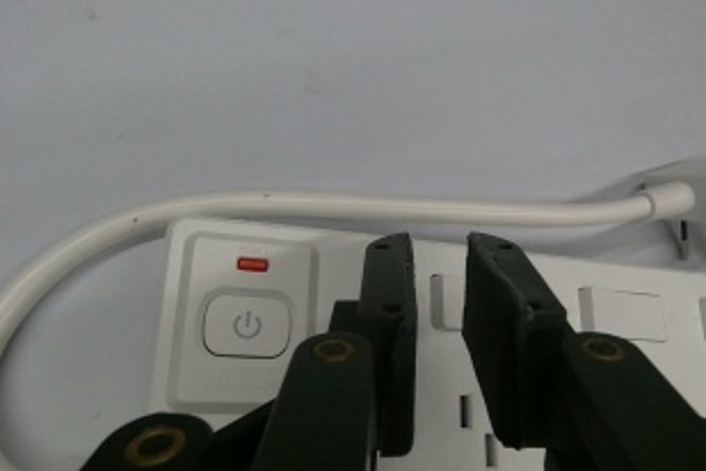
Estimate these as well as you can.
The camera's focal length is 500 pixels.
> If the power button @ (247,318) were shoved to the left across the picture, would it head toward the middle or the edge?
The edge
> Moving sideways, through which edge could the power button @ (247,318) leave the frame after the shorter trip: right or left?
Left
